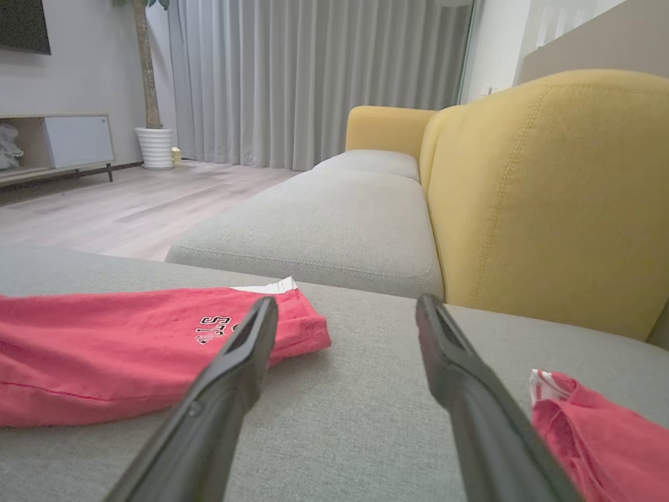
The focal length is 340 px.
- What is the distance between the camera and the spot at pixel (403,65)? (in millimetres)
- Approximately 3365 mm
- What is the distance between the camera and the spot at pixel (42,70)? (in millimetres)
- Approximately 2427 mm
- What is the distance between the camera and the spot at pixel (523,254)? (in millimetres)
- Approximately 497 mm
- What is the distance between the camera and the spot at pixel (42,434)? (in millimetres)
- Approximately 215 mm
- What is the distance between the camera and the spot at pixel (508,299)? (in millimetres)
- Approximately 526 mm
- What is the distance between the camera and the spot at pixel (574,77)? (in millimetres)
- Approximately 461 mm
